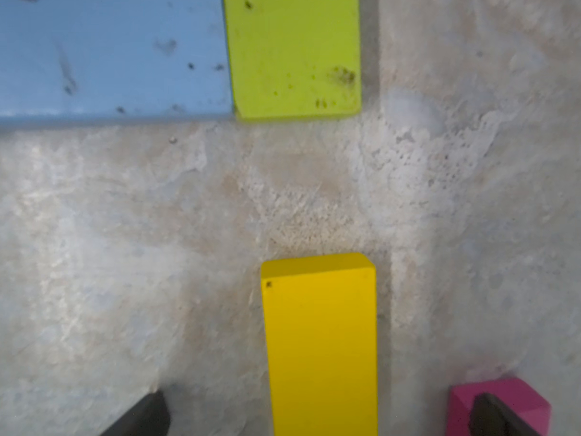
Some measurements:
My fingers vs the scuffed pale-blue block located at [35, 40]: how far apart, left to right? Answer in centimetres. Probably 5.9 cm to the left.
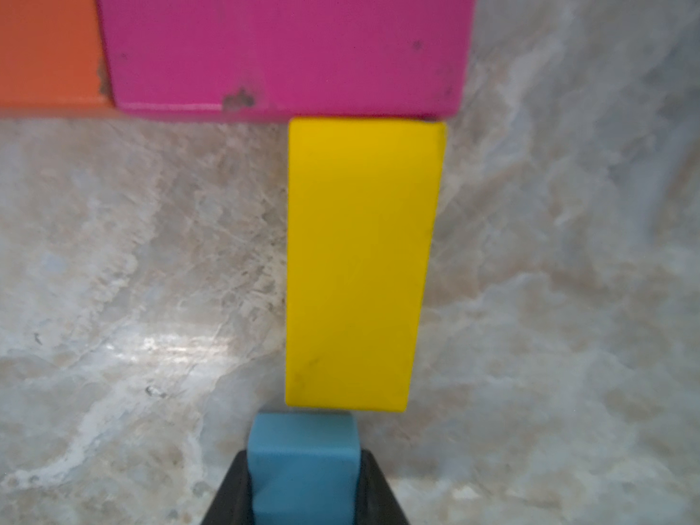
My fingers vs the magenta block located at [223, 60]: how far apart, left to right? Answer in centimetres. Probably 1.6 cm to the left.
